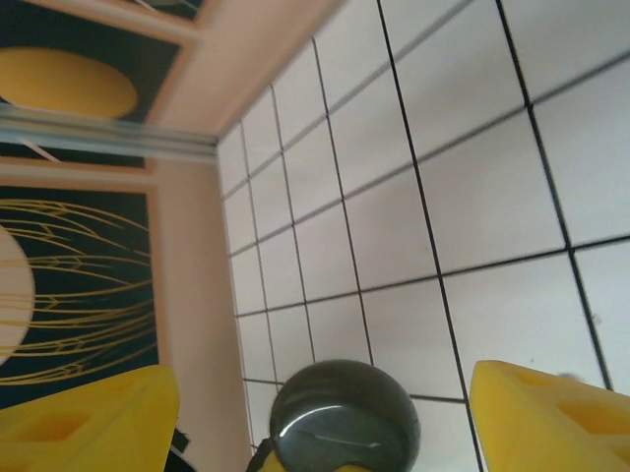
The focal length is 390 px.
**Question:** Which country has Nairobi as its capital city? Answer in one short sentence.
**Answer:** Nairobi is the capital of Kenya.

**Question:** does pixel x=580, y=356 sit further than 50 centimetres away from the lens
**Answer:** no

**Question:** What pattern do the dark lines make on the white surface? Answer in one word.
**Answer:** Grid

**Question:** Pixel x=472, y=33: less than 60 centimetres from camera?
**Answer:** yes

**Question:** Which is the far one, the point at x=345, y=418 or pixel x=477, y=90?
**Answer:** The farther one is pixel x=477, y=90.

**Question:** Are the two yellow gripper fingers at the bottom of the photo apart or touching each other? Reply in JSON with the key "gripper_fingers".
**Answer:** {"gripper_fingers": "apart"}

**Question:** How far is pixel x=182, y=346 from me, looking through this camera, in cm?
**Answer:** The depth is 64.3 centimetres.

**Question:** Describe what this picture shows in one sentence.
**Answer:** A dark, shiny rounded object sits between two yellow gripper fingers on a white surface marked with dark grid lines, with framed pictures with dark backgrounds and yellow details at the left.

